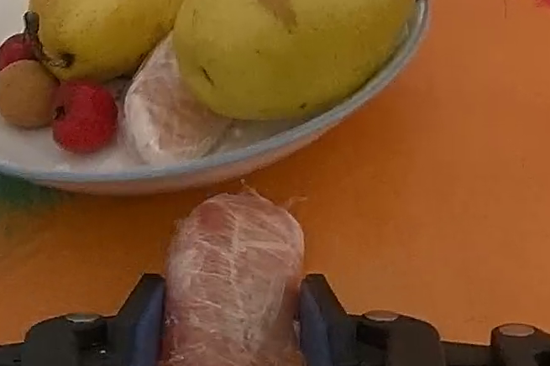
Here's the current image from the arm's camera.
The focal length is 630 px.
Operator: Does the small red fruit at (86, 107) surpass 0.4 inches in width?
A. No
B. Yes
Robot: B
